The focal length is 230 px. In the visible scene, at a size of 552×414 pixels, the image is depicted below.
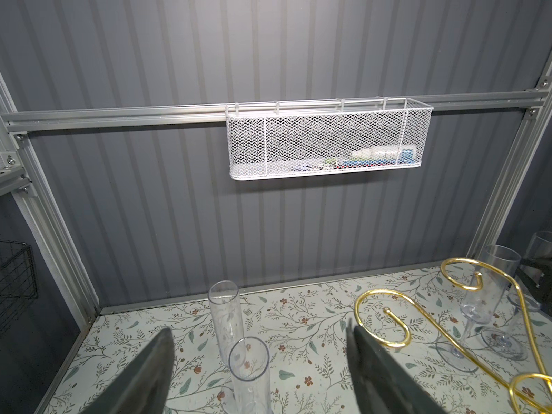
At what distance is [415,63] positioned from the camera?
21.05 inches

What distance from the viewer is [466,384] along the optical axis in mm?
469

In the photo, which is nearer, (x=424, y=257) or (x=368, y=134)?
(x=368, y=134)

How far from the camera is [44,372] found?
0.471m

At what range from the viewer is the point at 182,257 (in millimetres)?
623

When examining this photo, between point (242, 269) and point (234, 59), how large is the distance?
1.634 feet

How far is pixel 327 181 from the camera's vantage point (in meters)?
0.614

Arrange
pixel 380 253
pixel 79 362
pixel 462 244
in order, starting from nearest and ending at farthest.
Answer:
pixel 79 362
pixel 380 253
pixel 462 244

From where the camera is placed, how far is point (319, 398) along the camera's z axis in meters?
0.441

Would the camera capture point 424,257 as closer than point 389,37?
No

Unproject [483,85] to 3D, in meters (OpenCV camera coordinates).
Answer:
(0.490, -0.271, 0.587)

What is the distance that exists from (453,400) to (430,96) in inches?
22.81

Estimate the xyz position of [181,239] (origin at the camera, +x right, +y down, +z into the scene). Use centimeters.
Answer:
(-25.1, 8.2, 60.0)

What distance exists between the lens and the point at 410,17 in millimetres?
493

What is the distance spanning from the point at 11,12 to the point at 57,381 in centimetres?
67.1

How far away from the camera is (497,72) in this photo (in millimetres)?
582

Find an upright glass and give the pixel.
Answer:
(249, 361)

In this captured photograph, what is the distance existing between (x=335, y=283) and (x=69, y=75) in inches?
30.35
